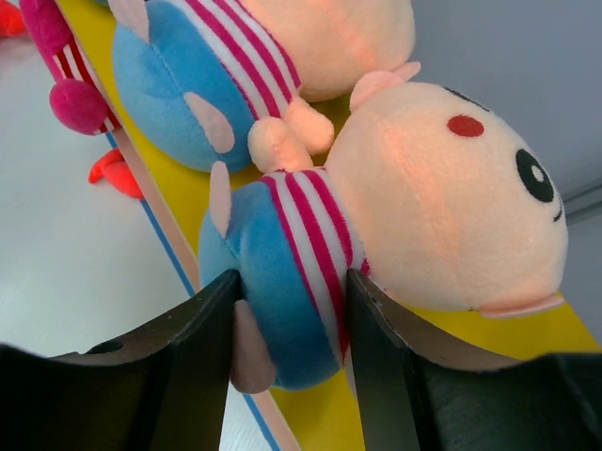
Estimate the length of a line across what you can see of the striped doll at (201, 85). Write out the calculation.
Real size ≈ 8.7 cm
Opposite edges: (118, 85), (299, 85)
Size in the image = 299 − 118 = 181 px
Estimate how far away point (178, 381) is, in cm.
7.3
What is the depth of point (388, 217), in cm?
13.9
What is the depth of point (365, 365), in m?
0.109
